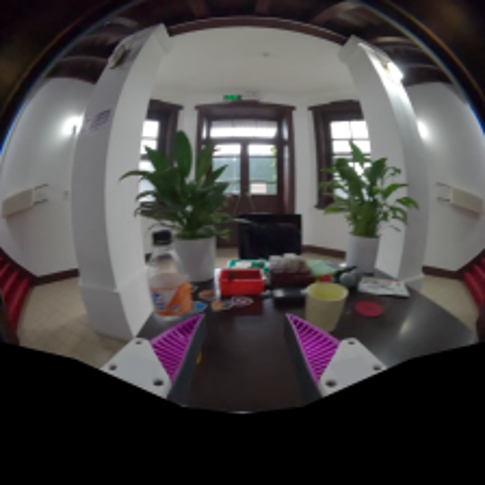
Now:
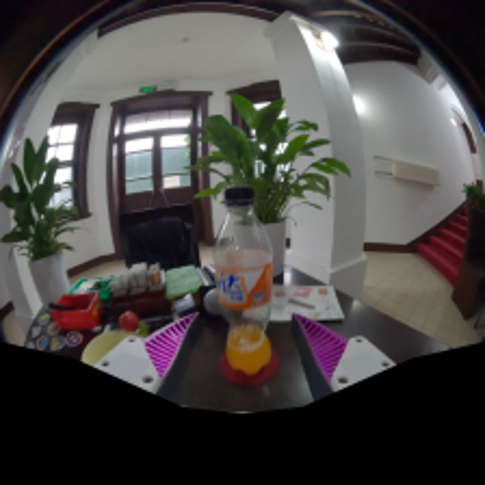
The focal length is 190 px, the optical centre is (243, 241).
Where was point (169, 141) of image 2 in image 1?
[256, 150]
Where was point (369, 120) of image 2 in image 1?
[434, 148]
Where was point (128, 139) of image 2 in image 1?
[215, 143]
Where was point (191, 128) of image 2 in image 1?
[277, 140]
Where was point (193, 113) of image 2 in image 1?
[278, 125]
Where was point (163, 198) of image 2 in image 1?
[250, 202]
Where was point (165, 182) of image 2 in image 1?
[252, 188]
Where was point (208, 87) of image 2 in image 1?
[291, 102]
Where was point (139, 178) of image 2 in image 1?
[226, 182]
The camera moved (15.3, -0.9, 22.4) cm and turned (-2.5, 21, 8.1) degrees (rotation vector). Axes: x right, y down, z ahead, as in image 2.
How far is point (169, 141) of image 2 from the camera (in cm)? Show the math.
Match in image 1: (256, 150)
Lens distortion: too large to triangulate
Depth ≈ 318.1 cm
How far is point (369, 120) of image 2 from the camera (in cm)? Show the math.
Match in image 1: (434, 148)
Lens distortion: too large to triangulate
Depth ≈ 198.4 cm
